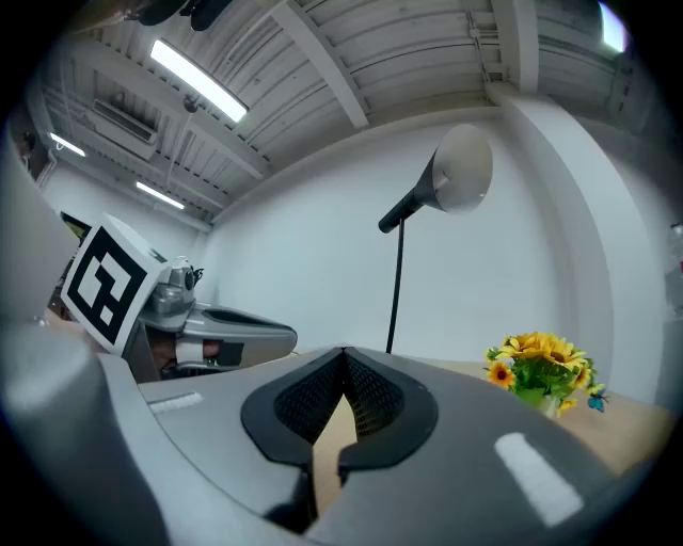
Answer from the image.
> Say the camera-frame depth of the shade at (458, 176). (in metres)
0.19
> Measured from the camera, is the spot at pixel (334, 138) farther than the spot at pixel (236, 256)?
No
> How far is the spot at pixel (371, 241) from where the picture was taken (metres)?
1.00
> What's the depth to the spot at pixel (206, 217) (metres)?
4.06
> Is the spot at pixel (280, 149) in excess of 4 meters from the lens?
No
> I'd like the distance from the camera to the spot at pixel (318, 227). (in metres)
1.31
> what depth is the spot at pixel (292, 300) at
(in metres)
1.22
